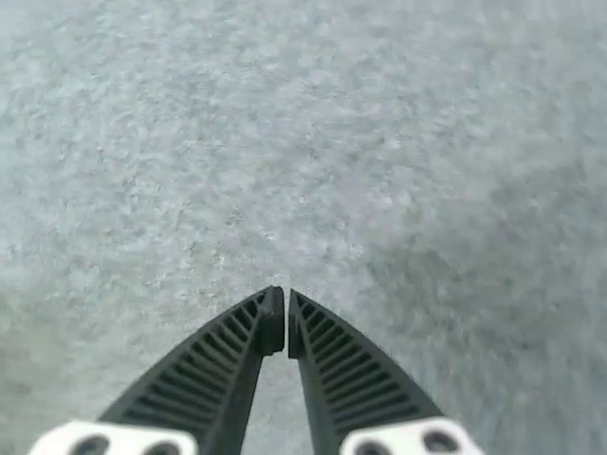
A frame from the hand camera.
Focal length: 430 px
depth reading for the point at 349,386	9cm.
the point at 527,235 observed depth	22cm.
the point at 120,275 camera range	25cm.
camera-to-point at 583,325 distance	20cm.
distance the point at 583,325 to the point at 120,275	24cm.
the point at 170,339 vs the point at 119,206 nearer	The point at 170,339.
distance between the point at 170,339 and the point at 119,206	9cm.
